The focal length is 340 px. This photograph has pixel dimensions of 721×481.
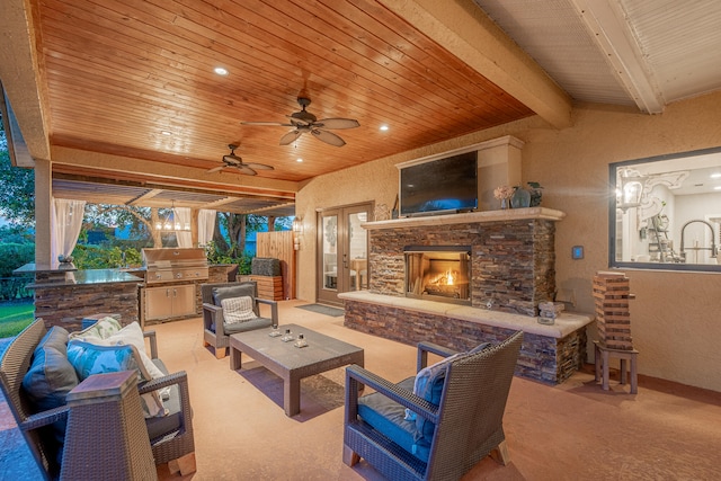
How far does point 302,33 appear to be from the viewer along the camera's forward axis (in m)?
2.54

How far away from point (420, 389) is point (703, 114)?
3.77 metres

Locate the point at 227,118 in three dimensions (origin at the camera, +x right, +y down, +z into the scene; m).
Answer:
(-1.67, -1.52, 4.19)

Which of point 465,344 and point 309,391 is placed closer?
point 309,391

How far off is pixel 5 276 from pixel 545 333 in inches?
492

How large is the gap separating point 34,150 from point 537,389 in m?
6.43

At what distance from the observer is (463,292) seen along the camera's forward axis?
4.59 metres

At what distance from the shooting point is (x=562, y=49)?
2701 millimetres

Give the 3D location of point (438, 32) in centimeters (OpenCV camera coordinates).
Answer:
(51, -135, 218)

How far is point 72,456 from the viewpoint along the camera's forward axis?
1371 millimetres

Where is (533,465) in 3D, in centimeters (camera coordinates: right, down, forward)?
(109, 142, 211)

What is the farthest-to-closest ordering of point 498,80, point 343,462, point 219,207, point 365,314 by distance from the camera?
point 219,207 → point 365,314 → point 498,80 → point 343,462

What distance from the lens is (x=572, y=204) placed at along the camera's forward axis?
3990mm

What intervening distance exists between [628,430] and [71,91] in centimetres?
578

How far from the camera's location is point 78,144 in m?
5.09

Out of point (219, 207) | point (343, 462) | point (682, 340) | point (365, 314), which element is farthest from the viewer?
point (219, 207)

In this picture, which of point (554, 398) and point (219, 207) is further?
point (219, 207)

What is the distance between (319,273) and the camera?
7.68m

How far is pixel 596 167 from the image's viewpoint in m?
3.80

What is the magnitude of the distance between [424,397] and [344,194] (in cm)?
557

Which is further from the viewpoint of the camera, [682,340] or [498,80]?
[682,340]

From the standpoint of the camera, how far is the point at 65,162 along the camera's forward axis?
5230 millimetres

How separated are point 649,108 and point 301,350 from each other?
411cm
